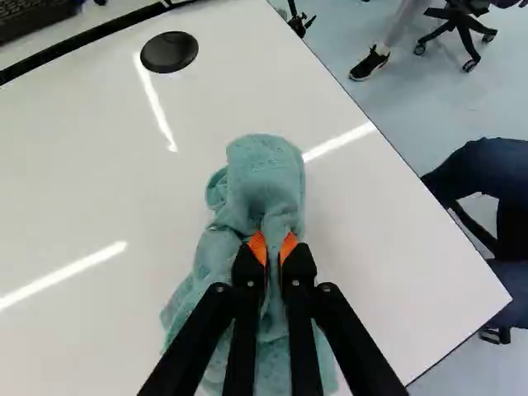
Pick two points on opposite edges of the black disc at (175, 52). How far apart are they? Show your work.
Physical size ≈ 9.0 cm
Endpoints: (140, 52), (197, 52)
Size in pixels = 197 - 140 = 57 px
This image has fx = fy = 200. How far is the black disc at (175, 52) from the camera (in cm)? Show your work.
Distance = focal length · physical size / size in pixels = 200 · 9.0 / 57 = 31.6 cm
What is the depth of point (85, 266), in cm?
20.6
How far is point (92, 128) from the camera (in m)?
0.26
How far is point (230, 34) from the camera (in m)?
0.31
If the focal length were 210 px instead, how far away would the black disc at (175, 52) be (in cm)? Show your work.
Distance = focal length · physical size / size in pixels = 210 · 9.0 / 57 = 33.2 cm
